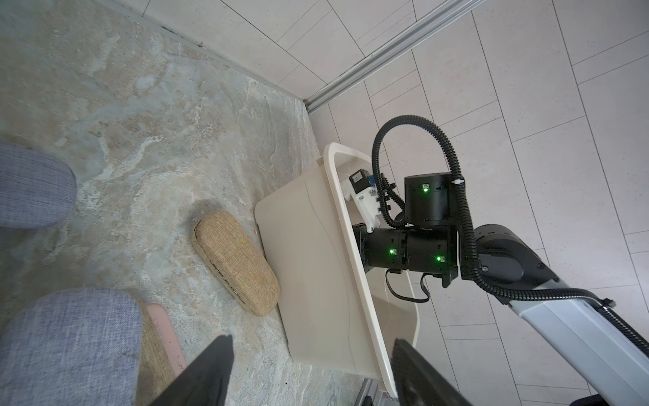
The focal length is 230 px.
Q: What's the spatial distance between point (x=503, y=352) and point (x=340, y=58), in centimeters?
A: 80.5 cm
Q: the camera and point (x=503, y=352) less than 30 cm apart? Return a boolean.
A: false
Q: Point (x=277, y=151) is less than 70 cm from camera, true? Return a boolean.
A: true
